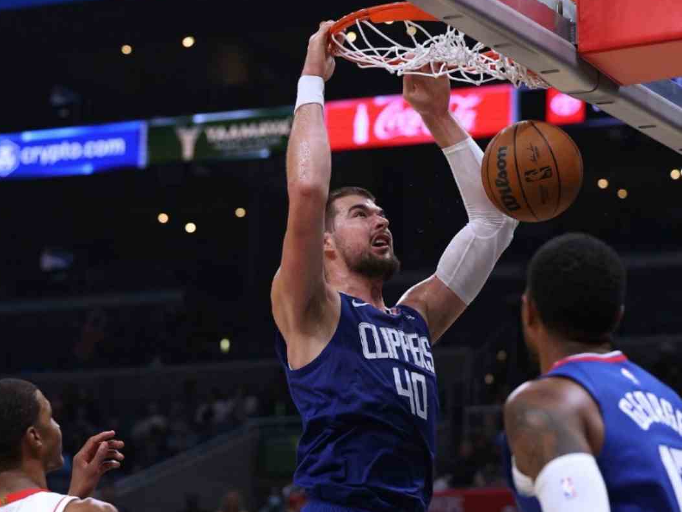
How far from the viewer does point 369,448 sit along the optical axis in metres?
3.88

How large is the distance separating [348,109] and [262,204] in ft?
24.0

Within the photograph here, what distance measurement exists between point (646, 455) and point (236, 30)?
13.9 metres

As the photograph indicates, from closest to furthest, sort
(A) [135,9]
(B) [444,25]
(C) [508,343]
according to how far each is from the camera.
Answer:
(B) [444,25]
(A) [135,9]
(C) [508,343]

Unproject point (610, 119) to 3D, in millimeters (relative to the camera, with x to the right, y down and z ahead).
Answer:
(2828, -1438, 13759)

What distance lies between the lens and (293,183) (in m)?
3.92

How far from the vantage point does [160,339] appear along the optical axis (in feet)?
72.4

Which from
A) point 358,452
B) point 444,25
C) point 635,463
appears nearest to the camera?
point 635,463

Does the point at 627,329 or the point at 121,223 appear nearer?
the point at 627,329

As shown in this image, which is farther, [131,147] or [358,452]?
[131,147]

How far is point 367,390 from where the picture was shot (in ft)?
12.8

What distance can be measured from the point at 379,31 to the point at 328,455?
167 centimetres

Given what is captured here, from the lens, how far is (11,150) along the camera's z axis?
17028 millimetres

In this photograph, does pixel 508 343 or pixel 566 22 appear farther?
pixel 508 343

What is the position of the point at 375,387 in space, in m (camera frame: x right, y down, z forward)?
(0.10, 0.39, 3.92)

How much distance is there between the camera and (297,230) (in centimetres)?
383

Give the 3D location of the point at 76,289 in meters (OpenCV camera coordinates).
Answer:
(-4.97, 0.63, 24.75)

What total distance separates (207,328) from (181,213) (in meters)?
2.91

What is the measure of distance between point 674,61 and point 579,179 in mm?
482

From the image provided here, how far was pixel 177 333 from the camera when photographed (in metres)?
21.5

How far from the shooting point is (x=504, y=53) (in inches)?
159

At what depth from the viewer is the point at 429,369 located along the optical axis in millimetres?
4163

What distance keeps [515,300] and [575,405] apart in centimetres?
1795
